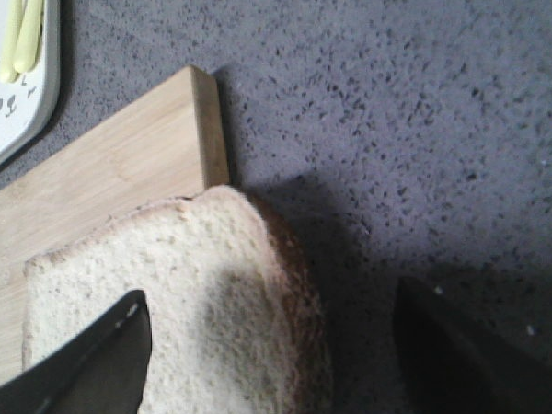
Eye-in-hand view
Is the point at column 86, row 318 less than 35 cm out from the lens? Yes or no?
Yes.
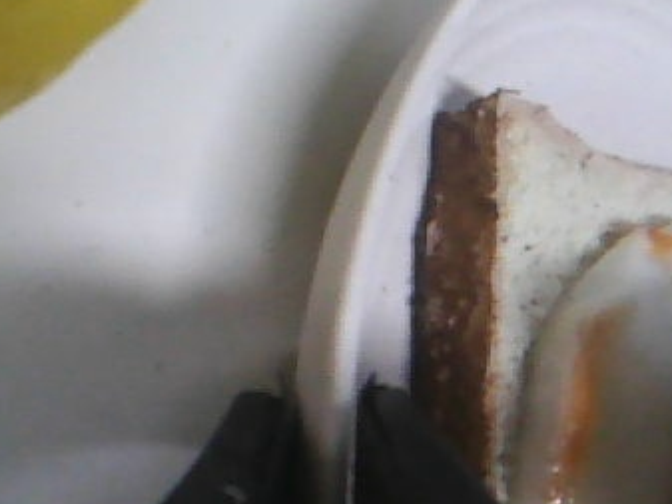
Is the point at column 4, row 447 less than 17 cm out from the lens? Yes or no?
Yes.
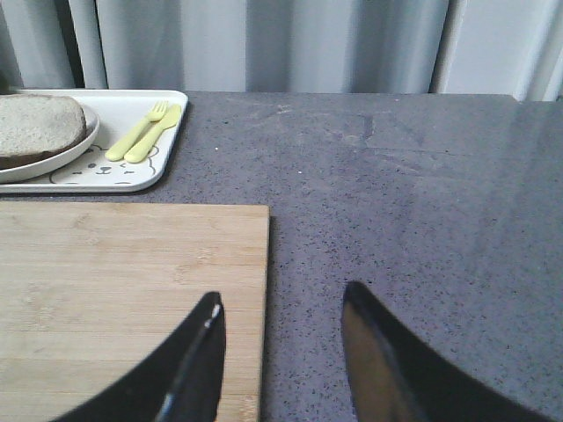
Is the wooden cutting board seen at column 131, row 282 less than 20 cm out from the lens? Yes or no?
No.
